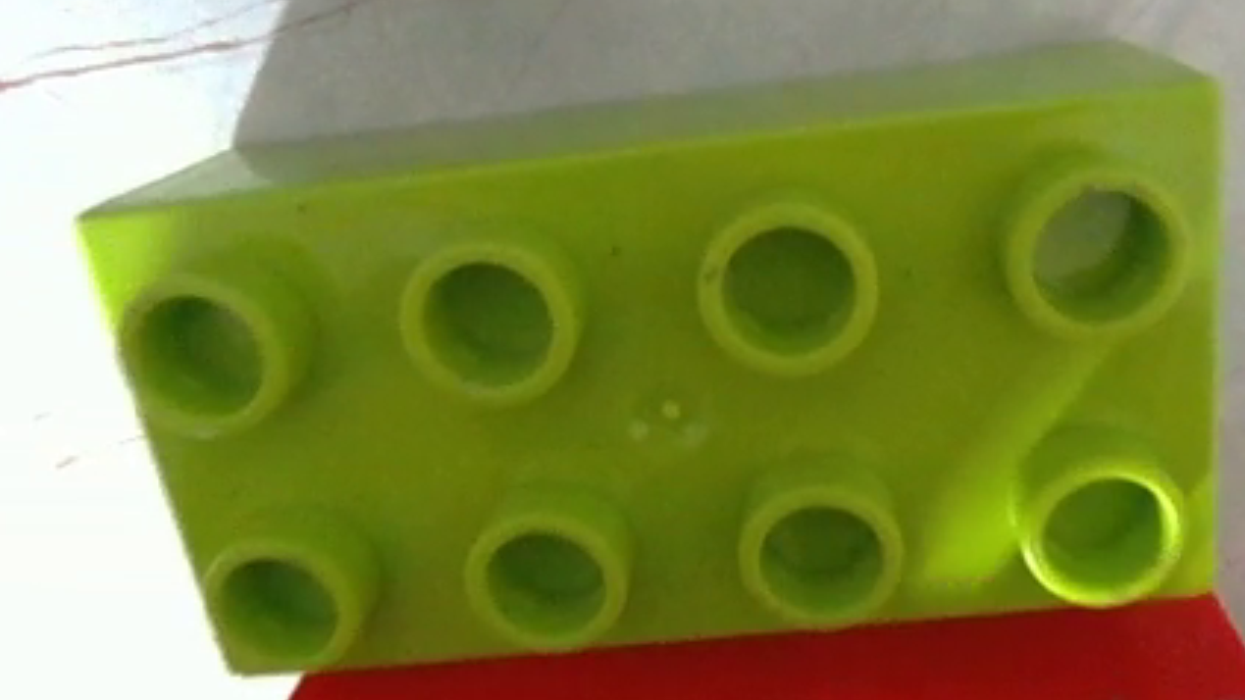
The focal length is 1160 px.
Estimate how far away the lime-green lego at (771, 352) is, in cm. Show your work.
Physical span ~ 6.0 cm
Edge pixels: (139, 405), (1215, 315)
Span in the image = sqrt((1215 - 139)**2 + (405 - 315)**2) = 1080 px
Distance from the camera = focal length * physical span / span in the image = 1160 * 6.0 / 1080 = 6.4 cm
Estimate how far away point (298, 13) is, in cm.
7.8
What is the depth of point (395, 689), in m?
0.074
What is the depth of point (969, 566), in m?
0.068
